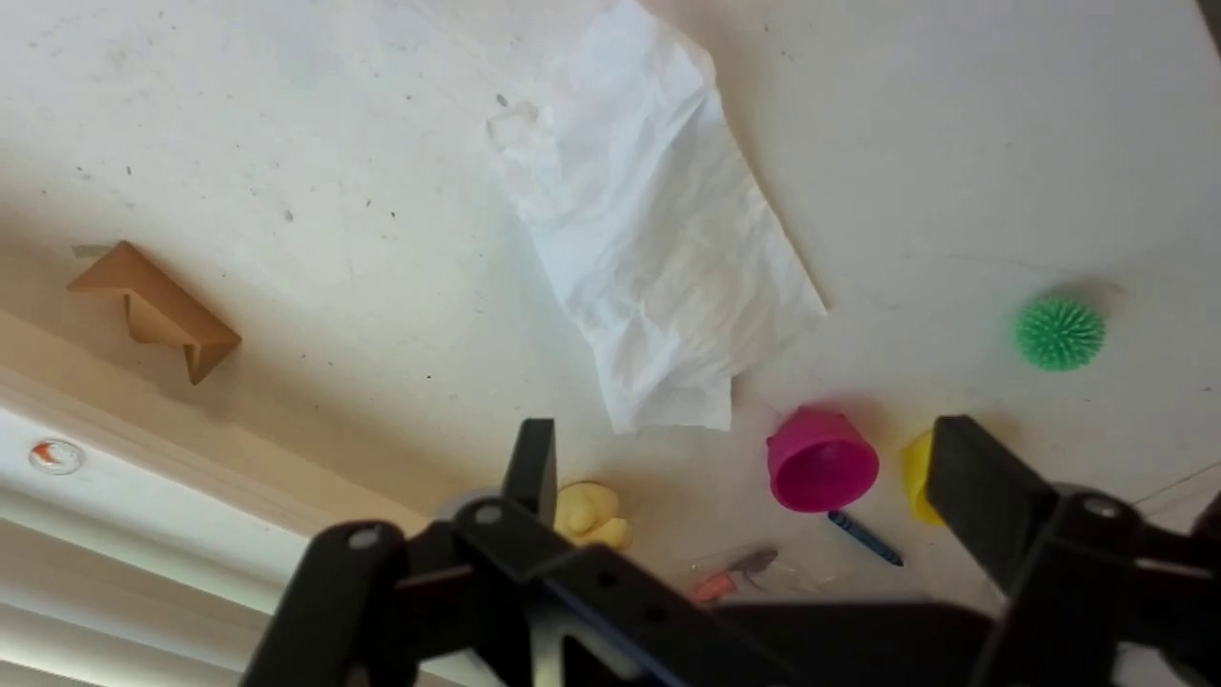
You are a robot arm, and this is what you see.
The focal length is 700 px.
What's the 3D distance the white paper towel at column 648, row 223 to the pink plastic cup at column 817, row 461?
7.7 inches
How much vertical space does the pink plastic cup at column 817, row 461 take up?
1.2 inches
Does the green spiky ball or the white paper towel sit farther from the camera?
the green spiky ball
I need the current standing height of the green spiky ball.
1.1 inches
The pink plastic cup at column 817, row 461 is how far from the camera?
15.9 inches
